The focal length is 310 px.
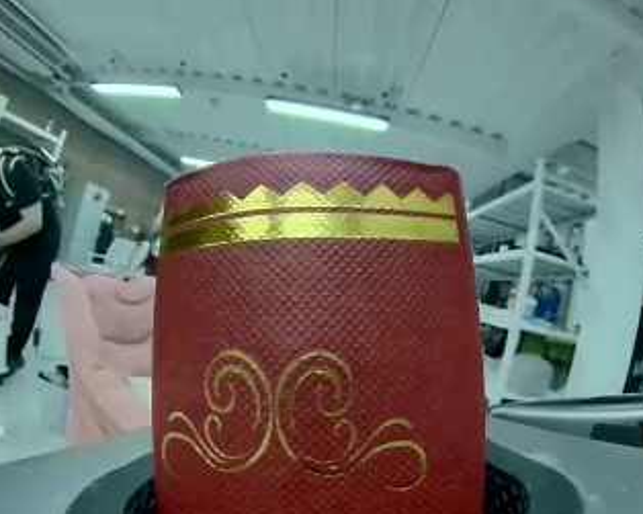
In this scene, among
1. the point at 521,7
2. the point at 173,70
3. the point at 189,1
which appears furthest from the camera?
the point at 173,70

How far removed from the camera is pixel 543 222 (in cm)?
156.7

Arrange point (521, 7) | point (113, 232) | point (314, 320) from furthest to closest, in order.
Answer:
point (113, 232), point (521, 7), point (314, 320)

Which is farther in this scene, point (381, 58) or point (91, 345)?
point (381, 58)

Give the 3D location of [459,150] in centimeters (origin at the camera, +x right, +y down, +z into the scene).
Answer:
(163.5, -126.4, 341.0)

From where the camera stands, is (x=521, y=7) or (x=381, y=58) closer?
(x=521, y=7)

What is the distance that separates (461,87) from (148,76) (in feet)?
11.083

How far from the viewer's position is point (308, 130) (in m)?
3.914

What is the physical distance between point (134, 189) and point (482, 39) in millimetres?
5474

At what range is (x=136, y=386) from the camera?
0.835 meters

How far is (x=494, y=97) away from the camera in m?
2.362

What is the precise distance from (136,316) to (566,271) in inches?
89.04

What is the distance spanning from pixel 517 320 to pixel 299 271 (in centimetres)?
182.8

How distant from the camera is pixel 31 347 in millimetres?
1616

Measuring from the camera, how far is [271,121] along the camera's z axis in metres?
3.870

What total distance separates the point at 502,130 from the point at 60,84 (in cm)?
516.6

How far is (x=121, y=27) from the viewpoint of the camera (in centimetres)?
227.1

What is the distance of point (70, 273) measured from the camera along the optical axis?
77.0 centimetres

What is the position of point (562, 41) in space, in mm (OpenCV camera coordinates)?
(1618, -1449, 1539)

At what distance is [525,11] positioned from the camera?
1441 millimetres

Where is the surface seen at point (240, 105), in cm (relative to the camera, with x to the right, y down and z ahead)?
(-99.6, -188.5, 356.3)

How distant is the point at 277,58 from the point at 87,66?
2.586 metres
